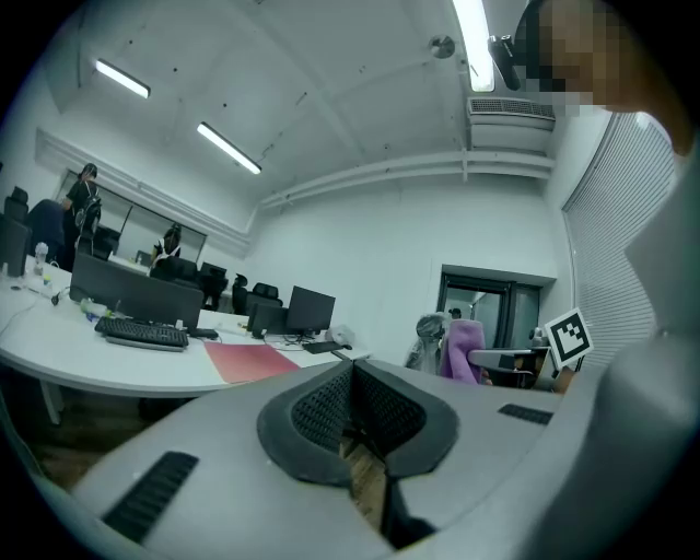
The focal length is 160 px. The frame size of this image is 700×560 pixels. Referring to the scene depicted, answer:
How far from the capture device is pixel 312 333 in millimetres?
1673

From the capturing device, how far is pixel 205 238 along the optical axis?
2895 mm

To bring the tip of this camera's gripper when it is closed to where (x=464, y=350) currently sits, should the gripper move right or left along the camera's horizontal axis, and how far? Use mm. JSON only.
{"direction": "right", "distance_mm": 177}

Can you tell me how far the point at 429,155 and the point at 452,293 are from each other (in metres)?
1.581

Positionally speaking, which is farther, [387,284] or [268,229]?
[268,229]

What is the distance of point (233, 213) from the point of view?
2.991 metres

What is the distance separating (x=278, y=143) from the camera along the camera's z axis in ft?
7.177

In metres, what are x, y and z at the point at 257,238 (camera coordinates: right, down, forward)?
(-2.283, -0.985, 3.644)

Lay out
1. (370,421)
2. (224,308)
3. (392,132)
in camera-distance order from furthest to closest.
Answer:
1. (224,308)
2. (392,132)
3. (370,421)

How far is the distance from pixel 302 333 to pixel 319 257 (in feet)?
4.049

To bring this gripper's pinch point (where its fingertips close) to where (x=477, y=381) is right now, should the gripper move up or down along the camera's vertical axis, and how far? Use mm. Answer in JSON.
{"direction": "down", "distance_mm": 108}

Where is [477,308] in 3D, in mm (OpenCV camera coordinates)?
(1453, 342, 1631)

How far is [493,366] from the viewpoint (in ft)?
0.588

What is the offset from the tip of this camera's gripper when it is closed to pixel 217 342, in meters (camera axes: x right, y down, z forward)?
(-0.794, 0.318, 0.665)

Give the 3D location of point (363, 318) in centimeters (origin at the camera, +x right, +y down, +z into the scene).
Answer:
(13.7, 44.9, 184.7)

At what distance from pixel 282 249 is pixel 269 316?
2.038m

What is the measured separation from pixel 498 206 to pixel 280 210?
395.7 centimetres

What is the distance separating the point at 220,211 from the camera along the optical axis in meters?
2.758

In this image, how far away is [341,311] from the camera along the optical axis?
2016 mm

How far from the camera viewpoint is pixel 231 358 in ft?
2.246

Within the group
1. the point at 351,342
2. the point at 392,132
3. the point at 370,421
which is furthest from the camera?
the point at 392,132

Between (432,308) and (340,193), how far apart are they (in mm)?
2324

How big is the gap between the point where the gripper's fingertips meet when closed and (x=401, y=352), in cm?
166.6

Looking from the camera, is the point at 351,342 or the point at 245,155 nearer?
the point at 351,342

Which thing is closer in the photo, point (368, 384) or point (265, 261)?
point (368, 384)

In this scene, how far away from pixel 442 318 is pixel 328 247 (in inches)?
72.33

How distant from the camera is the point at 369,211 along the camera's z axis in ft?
7.336
